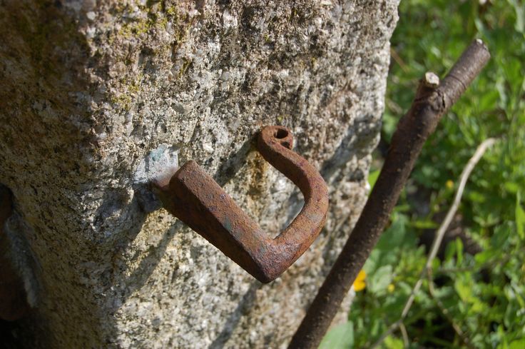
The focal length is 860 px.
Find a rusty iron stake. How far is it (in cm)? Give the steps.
Position in the image: (237, 223)
Edges: (162, 203), (325, 213)
Apparent span = √((325 − 162)² + (213 − 203)²) = 163 px
Real span ≈ 10.0 cm
Depth = focal length × real span / apparent span = 860 × 10.0 / 163 = 52.8 cm
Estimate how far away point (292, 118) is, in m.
0.619
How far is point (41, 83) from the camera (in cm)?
48.6
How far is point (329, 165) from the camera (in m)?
0.682
